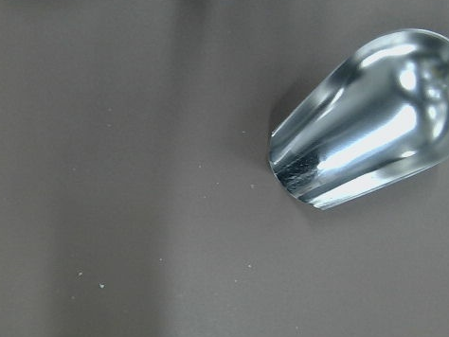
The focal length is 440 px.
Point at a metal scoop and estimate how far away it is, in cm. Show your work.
Location: (395, 110)
Edges: (368, 44), (422, 170)
Size in the image = √((422 - 368)² + (170 - 44)²) = 137 px
True size ≈ 9.7 cm
Distance = focal length · true size / size in the image = 440 · 9.7 / 137 = 31.2 cm
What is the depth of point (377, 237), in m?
0.346
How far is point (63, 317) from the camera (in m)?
0.351
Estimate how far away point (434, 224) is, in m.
0.346
